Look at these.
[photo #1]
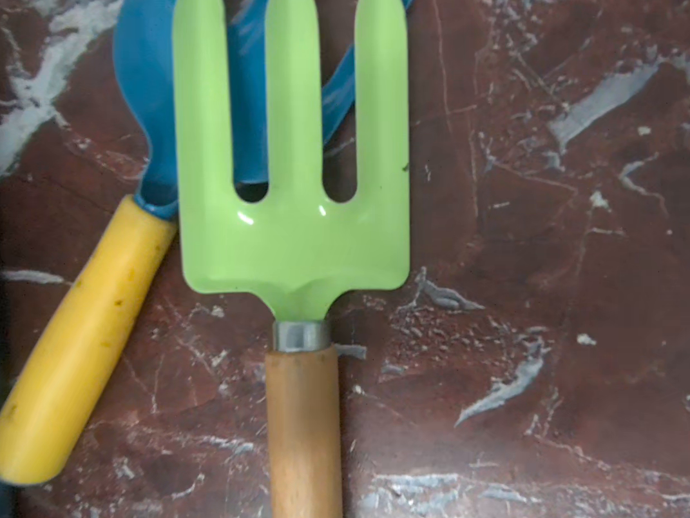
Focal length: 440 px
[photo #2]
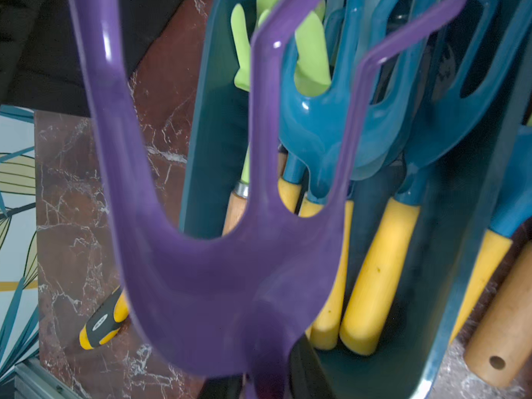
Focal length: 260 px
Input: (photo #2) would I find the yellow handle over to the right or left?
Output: Right.
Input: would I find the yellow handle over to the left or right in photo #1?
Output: Left.
